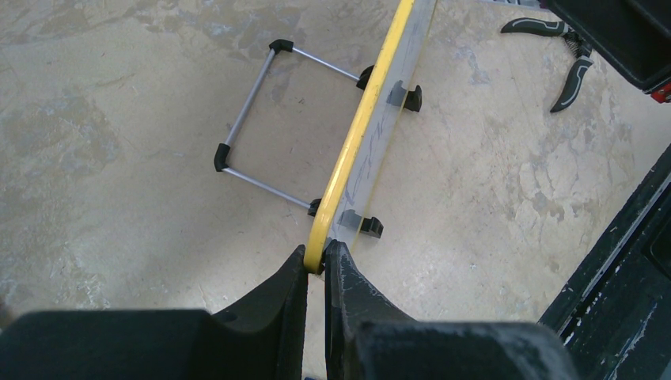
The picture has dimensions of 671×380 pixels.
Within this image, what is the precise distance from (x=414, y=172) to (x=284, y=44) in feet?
0.631

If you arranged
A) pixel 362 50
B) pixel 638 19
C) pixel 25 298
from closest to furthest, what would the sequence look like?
pixel 638 19, pixel 25 298, pixel 362 50

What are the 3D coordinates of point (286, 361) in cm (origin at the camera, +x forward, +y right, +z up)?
(6.1, -1.0, -3.0)

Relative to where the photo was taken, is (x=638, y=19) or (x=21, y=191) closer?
(x=638, y=19)

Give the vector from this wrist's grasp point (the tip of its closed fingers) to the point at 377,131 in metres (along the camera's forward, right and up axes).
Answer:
(0.014, 0.025, 0.054)

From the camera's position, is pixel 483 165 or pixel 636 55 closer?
pixel 636 55

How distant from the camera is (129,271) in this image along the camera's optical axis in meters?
0.286

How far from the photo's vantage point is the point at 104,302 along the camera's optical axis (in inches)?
10.93

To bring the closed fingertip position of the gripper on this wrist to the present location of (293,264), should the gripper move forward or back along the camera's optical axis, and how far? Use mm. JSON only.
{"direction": "back", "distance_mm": 32}

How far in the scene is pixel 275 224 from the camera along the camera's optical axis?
0.322 meters

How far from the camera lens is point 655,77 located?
17.7cm

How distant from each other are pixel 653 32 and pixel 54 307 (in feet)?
1.433

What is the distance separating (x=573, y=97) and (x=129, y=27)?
51.4 centimetres

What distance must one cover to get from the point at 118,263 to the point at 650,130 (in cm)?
65.9

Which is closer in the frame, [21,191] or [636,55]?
[636,55]

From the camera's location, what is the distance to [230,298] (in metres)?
0.301

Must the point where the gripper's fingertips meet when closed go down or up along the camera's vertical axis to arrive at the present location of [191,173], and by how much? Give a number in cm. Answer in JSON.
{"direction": "up", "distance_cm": 4.2}

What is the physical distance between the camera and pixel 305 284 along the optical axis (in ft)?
0.316

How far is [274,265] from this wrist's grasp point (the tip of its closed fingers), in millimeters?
180

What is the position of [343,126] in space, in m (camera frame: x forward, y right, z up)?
(0.358, 0.003, 0.070)

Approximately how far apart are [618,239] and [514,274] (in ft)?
0.531

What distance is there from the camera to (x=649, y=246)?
1.375 feet

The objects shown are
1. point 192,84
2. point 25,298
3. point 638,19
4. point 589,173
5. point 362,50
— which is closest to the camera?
point 638,19

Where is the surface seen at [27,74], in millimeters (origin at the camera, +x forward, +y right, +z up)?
(296, -276, 105)

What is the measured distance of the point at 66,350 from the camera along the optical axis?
0.103 ft

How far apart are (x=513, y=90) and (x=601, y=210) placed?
0.609ft

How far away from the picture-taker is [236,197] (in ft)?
1.045
